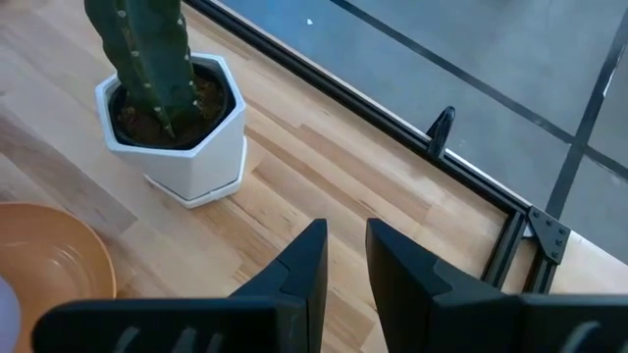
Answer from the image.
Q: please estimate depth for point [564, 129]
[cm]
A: 188.9 cm
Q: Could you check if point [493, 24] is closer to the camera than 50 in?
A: no
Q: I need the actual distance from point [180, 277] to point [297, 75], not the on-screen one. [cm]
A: 35.4 cm
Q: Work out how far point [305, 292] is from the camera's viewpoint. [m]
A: 0.061 m
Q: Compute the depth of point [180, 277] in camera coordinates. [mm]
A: 372 mm
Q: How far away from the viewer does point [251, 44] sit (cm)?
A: 55.3 cm
